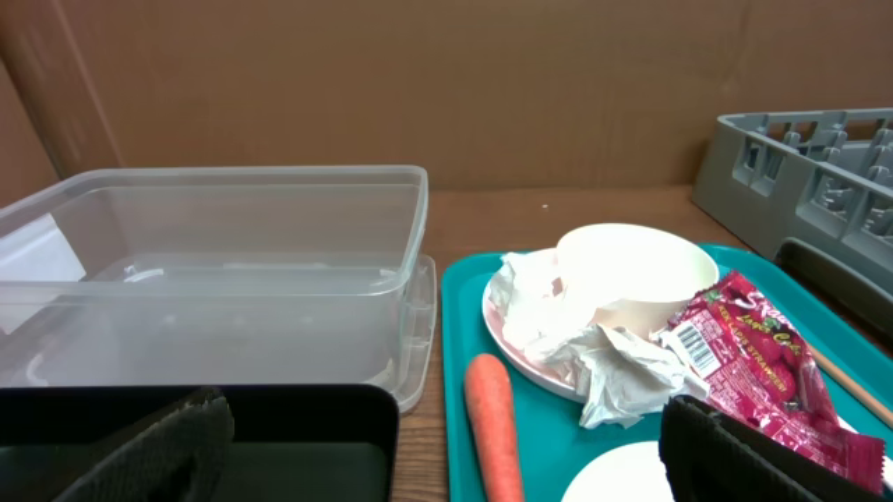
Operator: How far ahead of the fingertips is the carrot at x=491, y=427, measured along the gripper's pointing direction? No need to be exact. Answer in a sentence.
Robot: The gripper's remaining advance to be level with the carrot at x=491, y=427 is 0.12 metres.
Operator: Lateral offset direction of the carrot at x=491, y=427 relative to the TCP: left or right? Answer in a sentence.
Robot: To reach the carrot at x=491, y=427, the hand has to go right.
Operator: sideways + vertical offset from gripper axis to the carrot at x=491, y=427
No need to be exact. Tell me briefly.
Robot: Go 0.03 metres right and 0.13 metres down.
